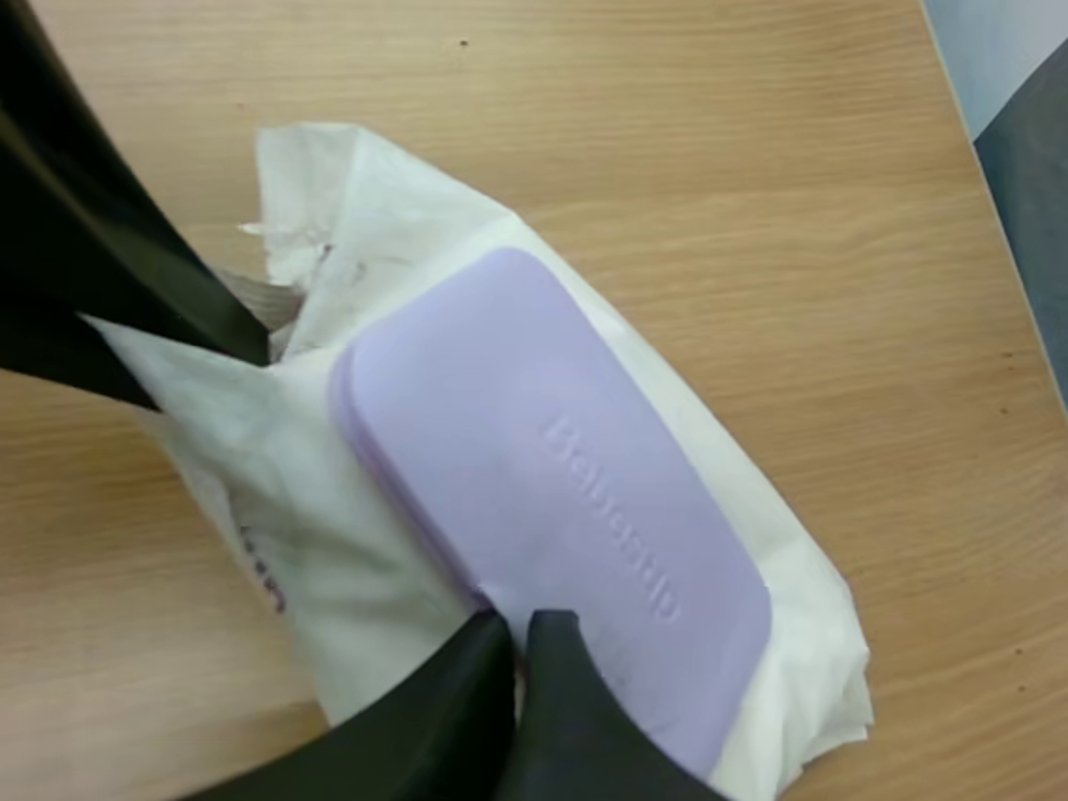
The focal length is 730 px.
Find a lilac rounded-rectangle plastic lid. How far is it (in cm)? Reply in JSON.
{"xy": [508, 435], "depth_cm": 12.9}
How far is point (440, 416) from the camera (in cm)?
12.3
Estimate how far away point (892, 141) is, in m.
0.31
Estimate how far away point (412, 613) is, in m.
0.13
